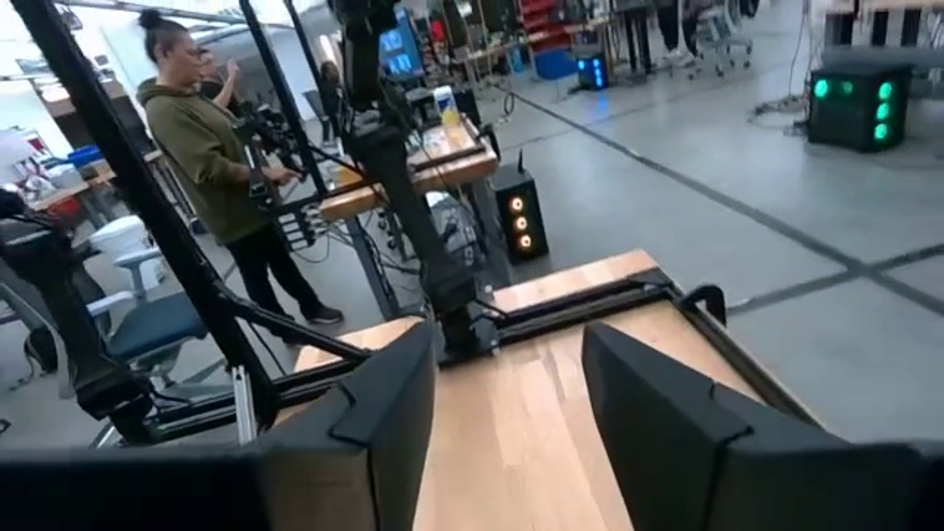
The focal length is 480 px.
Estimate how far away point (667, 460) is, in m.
0.07
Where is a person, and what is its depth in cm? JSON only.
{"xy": [207, 140], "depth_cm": 195.3}
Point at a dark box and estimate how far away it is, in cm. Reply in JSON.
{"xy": [854, 90], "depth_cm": 282.9}
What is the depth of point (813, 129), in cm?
320.0
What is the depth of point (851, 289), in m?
1.92
